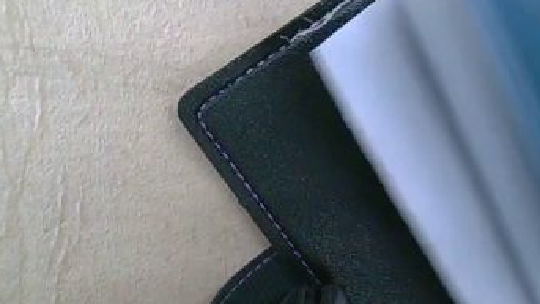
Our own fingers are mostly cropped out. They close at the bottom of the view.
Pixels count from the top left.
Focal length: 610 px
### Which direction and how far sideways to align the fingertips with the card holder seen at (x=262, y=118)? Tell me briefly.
1.2cm left, more or less.

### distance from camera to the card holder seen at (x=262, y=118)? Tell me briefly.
Maybe 13.9cm.

